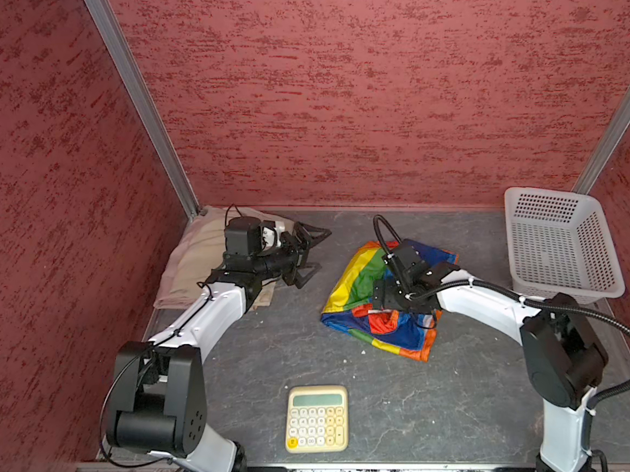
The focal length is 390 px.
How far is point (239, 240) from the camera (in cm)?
69.1
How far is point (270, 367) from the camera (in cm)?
91.6
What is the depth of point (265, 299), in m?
1.006
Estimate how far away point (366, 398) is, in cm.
87.0
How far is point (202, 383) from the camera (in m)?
0.485
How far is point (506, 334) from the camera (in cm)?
58.6
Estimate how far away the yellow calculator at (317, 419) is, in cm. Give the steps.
True size: about 12.9 cm
Edges: (286, 419), (348, 419)
Size in pixels = 348 - 286 = 62 px
Distance from the camera = focal length * true size / size in pixels = 390 * 12.9 / 62 = 81.1 cm
